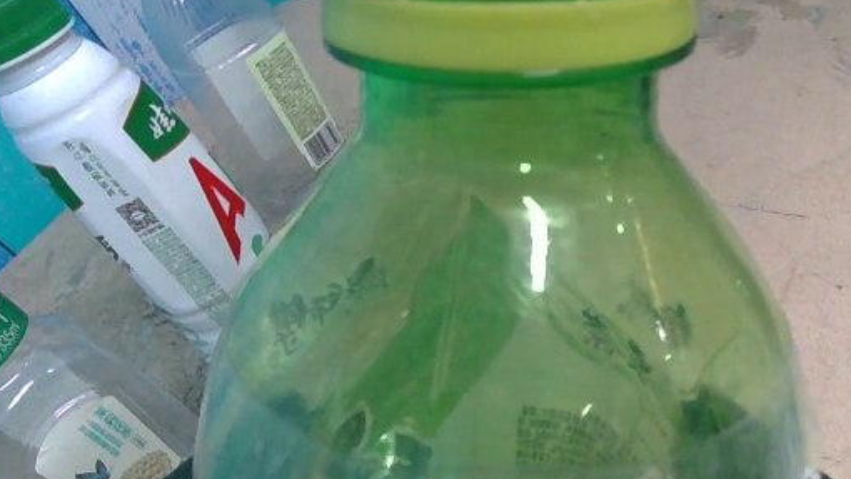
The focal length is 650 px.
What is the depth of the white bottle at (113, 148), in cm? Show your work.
True size: about 5.3 cm
Edge pixels: (60, 196), (163, 103)
Size in pixels = sqrt((163 - 60)^2 + (196 - 103)^2) = 139 px
Distance from the camera = focal length * true size / size in pixels = 650 * 5.3 / 139 = 24.8 cm
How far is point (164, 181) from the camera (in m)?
0.27
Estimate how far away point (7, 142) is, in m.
0.54
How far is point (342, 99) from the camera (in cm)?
54.2
